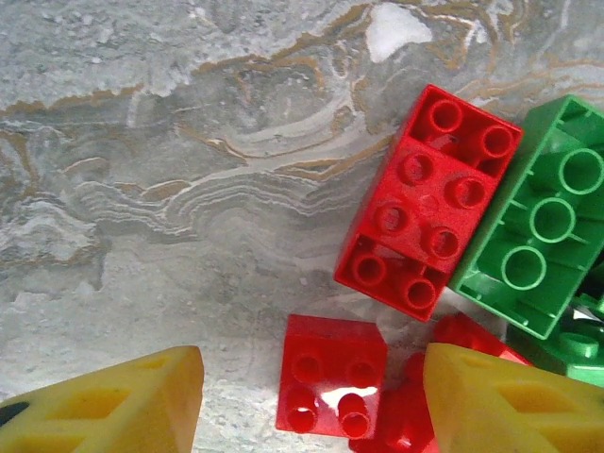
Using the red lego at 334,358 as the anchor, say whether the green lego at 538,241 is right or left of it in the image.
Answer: Right.
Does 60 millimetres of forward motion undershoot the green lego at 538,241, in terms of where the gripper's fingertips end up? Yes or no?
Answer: No.
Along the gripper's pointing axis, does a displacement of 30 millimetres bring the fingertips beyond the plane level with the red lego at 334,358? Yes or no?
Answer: Yes.
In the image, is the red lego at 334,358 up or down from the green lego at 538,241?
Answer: Down.
